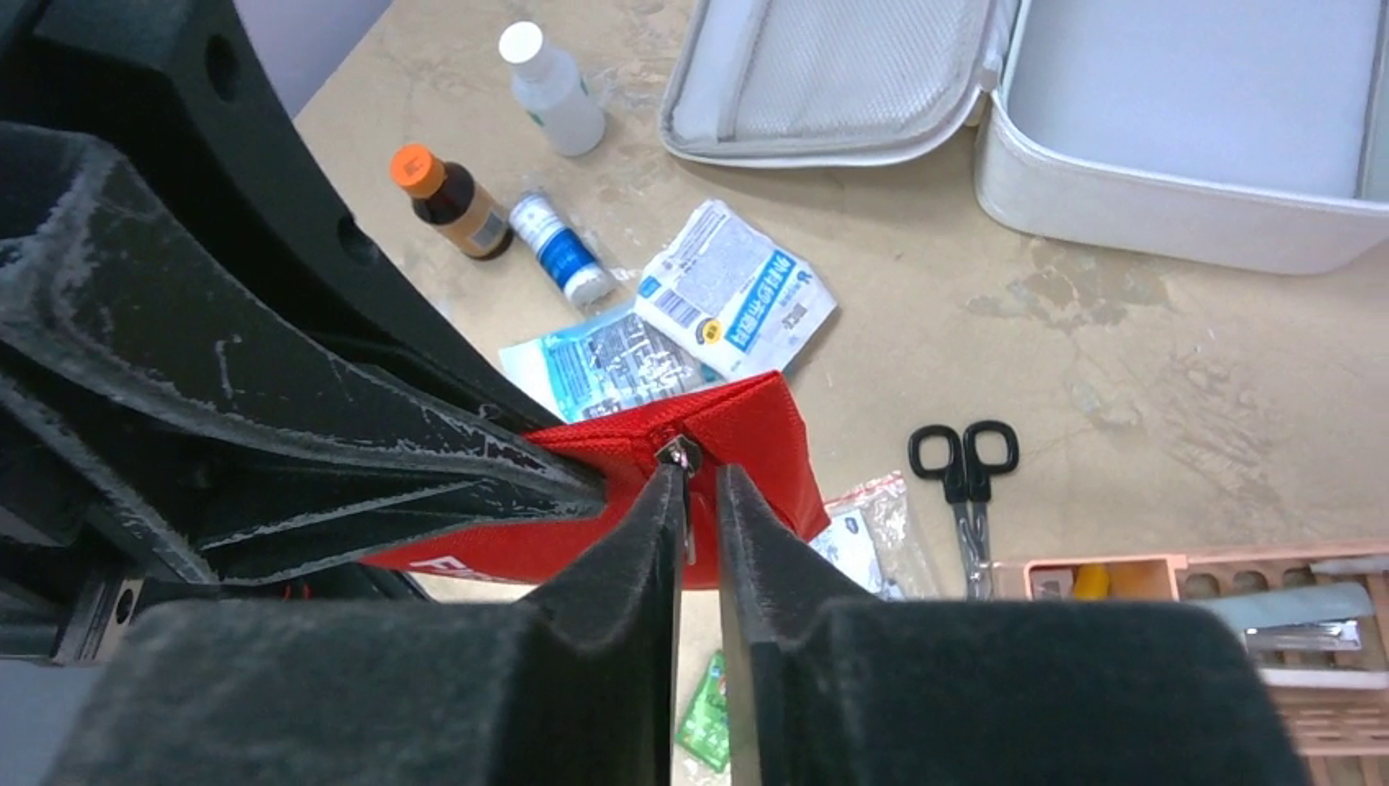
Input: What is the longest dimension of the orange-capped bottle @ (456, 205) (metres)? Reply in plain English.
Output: From one end to the other, the orange-capped bottle @ (456, 205) is roughly 0.096 metres.
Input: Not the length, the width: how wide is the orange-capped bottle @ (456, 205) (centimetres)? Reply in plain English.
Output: The width across the orange-capped bottle @ (456, 205) works out to 3.9 centimetres.
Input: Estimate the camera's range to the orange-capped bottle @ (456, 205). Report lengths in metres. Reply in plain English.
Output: The orange-capped bottle @ (456, 205) is at a depth of 0.456 metres.
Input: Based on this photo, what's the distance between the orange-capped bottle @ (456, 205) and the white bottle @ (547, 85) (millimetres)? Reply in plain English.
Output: The 3D distance between the orange-capped bottle @ (456, 205) and the white bottle @ (547, 85) comes to 97 millimetres.
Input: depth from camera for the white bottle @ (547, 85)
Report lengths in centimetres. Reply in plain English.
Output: In this image, the depth of the white bottle @ (547, 85) is roughly 45.3 centimetres.
